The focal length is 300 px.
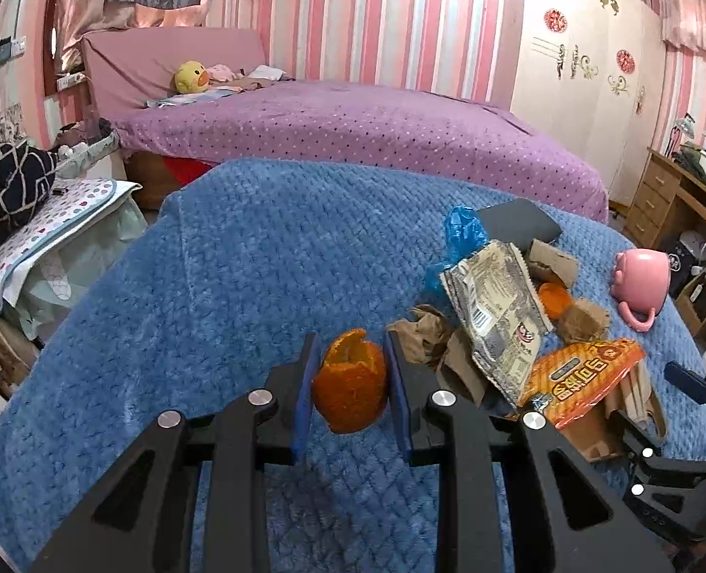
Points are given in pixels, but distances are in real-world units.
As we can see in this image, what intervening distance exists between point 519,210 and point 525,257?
99 millimetres

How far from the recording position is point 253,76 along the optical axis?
2.002 metres

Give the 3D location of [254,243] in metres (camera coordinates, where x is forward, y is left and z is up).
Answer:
(0.277, 0.094, 0.041)

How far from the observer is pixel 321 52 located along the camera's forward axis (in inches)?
85.35

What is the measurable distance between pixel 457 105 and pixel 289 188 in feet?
5.510

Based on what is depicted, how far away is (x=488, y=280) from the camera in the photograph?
200mm

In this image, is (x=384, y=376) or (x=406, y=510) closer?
(x=384, y=376)

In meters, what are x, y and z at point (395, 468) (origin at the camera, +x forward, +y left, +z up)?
(0.146, -0.023, -0.101)

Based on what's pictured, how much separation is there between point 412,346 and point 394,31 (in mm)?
2904

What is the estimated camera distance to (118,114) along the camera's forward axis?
0.954 metres

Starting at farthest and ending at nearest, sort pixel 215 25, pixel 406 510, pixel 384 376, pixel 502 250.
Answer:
pixel 215 25
pixel 502 250
pixel 406 510
pixel 384 376

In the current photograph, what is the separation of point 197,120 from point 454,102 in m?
1.604

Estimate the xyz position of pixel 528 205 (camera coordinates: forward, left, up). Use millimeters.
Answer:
(352, -240, 107)

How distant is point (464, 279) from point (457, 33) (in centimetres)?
290.4

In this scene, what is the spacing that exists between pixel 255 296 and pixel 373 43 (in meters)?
2.847

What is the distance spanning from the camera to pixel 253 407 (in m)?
0.072

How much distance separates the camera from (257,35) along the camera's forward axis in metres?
2.021

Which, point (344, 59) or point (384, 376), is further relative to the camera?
point (344, 59)

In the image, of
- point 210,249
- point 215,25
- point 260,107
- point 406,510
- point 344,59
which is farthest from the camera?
point 344,59

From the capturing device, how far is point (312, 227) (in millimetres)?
302

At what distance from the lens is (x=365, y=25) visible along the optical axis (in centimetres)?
193.7

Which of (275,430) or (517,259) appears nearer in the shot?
(275,430)

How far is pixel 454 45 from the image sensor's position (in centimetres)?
193.1
